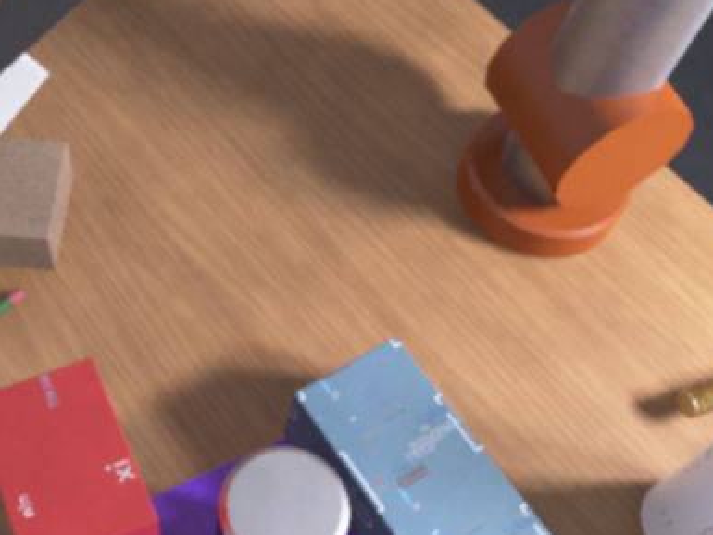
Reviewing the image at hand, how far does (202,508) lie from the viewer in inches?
22.28

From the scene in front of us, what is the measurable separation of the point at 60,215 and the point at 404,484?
0.314 metres

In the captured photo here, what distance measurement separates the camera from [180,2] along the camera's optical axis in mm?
807

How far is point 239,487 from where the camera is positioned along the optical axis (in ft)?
1.485

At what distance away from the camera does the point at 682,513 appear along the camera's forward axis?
56.3 centimetres

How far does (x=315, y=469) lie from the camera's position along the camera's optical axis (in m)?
0.465

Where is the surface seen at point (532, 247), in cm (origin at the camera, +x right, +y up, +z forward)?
(12.8, 1.4, 70.3)

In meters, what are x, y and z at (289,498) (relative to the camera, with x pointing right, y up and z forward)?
(-0.033, -0.116, 0.454)

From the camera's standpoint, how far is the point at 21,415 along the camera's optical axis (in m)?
0.405

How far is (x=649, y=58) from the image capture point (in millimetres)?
584

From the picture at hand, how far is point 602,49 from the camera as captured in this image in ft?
1.928

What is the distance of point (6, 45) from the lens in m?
0.371

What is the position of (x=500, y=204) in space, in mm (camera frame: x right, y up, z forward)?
(104, 45, 694)
